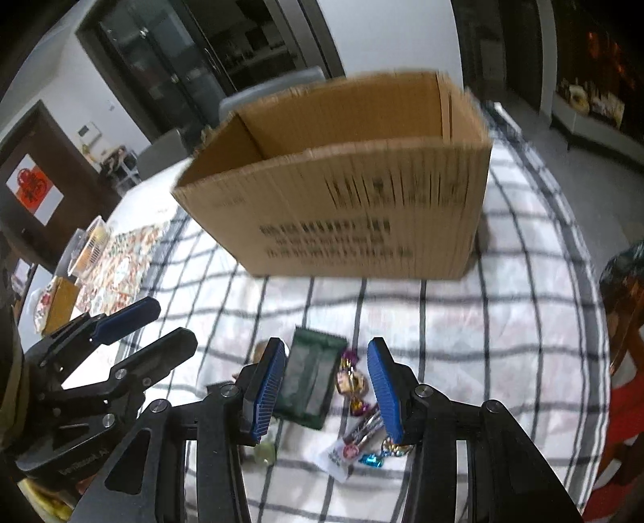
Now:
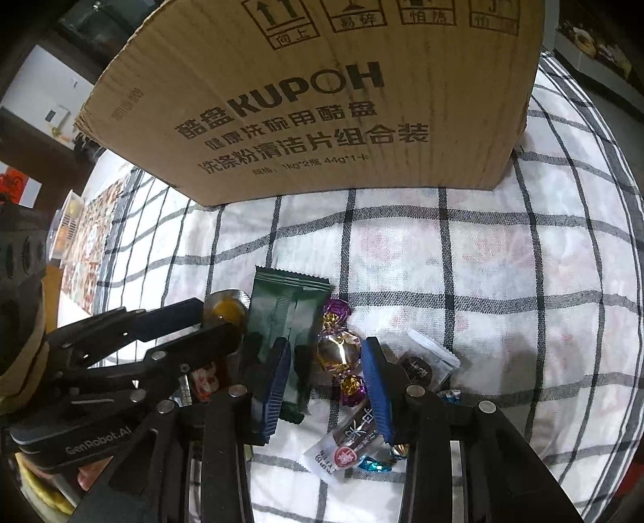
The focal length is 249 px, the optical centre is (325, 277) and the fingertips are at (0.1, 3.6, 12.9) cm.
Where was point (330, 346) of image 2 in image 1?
[344, 378]
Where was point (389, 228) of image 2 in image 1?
[387, 307]
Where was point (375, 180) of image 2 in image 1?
[380, 274]
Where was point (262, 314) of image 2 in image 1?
[298, 359]
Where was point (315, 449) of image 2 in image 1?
[328, 450]
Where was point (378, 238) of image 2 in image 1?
[379, 313]
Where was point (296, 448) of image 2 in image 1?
[313, 451]
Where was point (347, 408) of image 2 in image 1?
[353, 419]
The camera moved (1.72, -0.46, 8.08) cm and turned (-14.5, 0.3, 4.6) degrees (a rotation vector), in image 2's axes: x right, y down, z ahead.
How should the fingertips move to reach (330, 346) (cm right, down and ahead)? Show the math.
Same point in image 1: (344, 378)
Lens distortion: too large to triangulate
Depth ≈ 13.1 cm
Right of the camera = (x − centre x) × depth / focal length = (330 − 325) × 13.1 / 249 = 0.3 cm
Down from the camera = (y − centre y) × depth / focal length = (346 − 277) × 13.1 / 249 = 3.6 cm
Offset = (right, down, depth) − fingertips = (0.3, 3.6, 13.1) − (0.1, 3.6, 12.9) = (0.2, 0.0, 0.2) cm
Between the fingers? yes
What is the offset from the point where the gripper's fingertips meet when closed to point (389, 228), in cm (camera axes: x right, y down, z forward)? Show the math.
Same point in image 1: (387, 307)
Lens distortion: too large to triangulate
Depth ≈ 14.4 cm
Right of the camera = (x − centre x) × depth / focal length = (389 − 325) × 14.4 / 249 = 3.7 cm
Down from the camera = (y − centre y) × depth / focal length = (228 − 277) × 14.4 / 249 = -2.8 cm
Offset = (right, down, depth) − fingertips = (3.7, -2.8, 14.4) − (0.1, 3.6, 12.9) = (3.6, -6.4, 1.5) cm
Between the fingers? no
